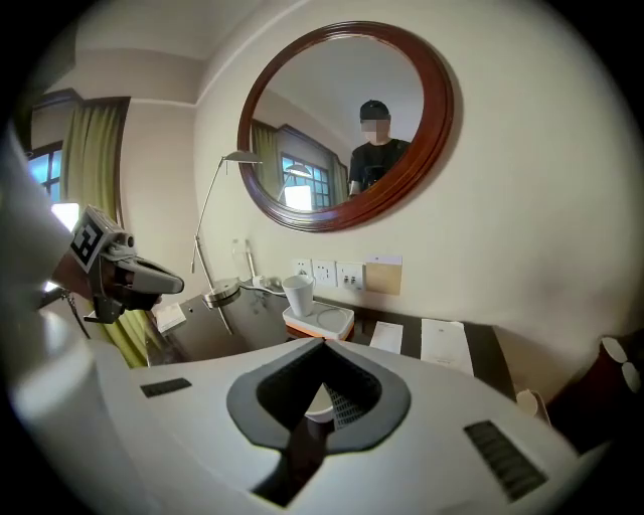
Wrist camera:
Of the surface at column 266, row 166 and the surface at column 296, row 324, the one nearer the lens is the surface at column 296, row 324.
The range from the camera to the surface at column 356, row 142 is 33.3 centimeters.
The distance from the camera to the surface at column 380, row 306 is 44.6 centimeters.
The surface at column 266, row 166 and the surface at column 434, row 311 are 75.9 centimeters apart.
